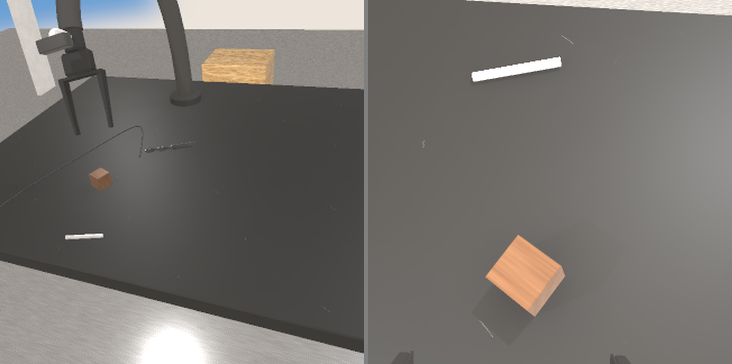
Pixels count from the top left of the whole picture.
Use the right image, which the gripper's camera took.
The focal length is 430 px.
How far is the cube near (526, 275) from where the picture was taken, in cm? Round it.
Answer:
23
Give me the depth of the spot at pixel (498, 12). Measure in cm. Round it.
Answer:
35
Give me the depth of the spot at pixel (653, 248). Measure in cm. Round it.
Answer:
26
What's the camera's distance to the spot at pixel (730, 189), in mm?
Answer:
272
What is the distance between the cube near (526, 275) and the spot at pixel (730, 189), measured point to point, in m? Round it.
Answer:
0.13
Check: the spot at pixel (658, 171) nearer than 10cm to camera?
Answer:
no
